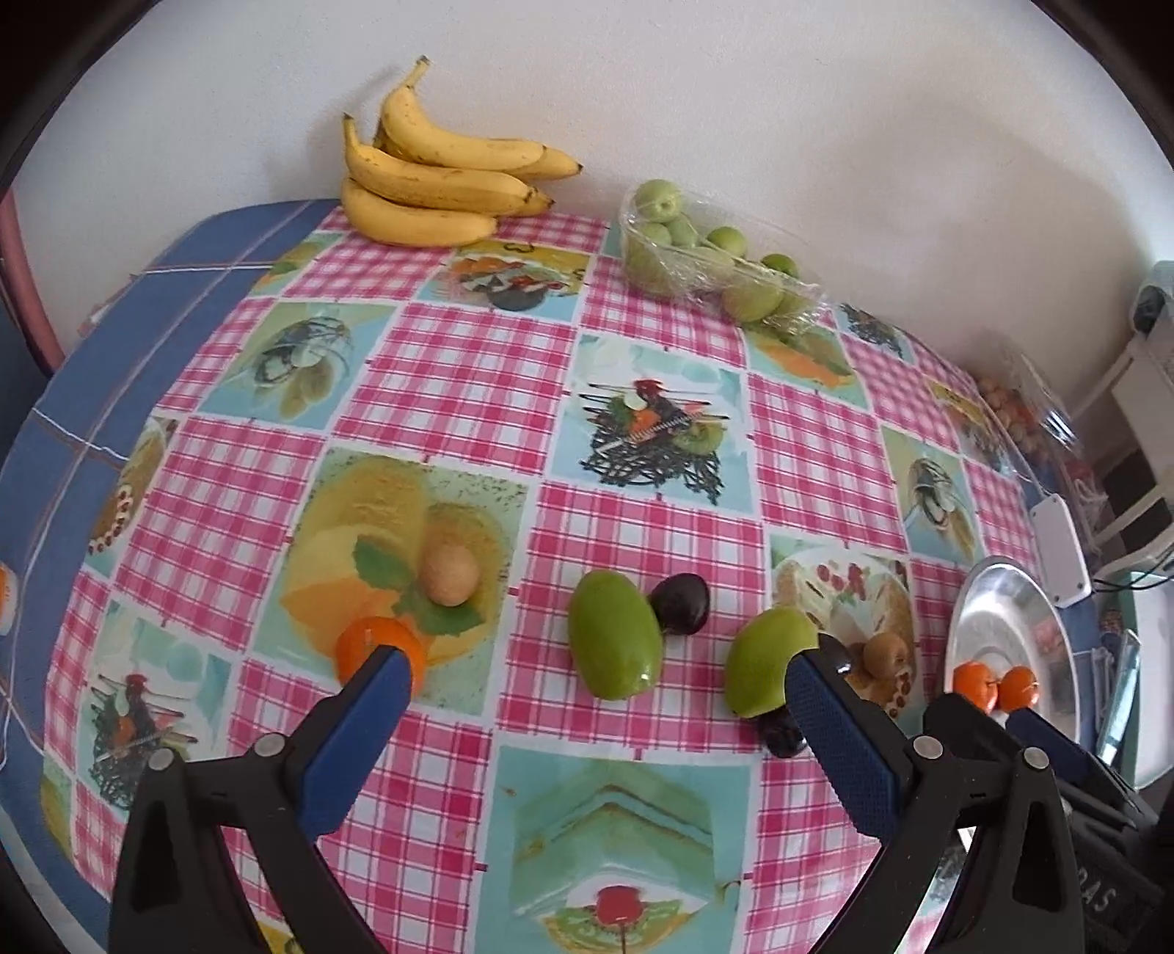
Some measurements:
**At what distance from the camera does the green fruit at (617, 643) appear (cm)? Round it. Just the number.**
16

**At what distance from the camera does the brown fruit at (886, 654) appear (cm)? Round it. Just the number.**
19

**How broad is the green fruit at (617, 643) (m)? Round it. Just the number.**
0.03

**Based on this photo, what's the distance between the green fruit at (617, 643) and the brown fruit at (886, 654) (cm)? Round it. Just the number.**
15

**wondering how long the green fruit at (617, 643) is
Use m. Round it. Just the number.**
0.05

